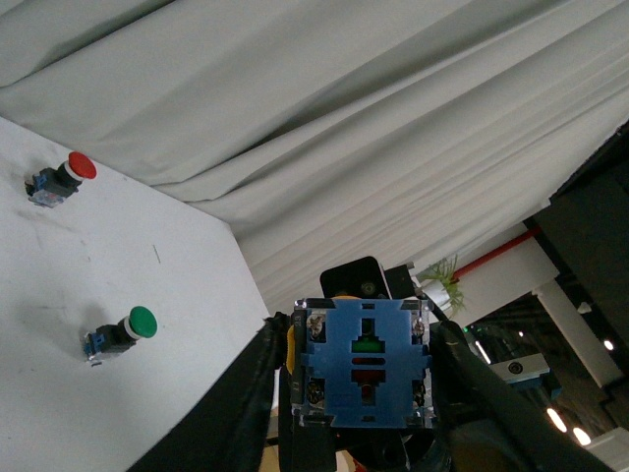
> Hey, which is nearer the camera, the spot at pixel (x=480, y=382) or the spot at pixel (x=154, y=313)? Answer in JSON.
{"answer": "spot at pixel (x=480, y=382)"}
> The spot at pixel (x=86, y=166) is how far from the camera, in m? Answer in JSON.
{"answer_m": 0.475}
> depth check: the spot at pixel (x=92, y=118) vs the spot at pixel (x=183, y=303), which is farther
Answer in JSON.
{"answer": "spot at pixel (x=183, y=303)"}
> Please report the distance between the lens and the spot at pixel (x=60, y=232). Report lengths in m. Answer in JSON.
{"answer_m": 0.485}
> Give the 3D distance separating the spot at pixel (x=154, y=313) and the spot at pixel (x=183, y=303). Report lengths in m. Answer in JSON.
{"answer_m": 0.083}
